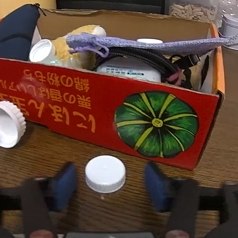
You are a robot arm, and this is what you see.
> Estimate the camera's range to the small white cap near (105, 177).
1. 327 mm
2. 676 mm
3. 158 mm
3.
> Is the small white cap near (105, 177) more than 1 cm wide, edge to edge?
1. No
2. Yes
2.
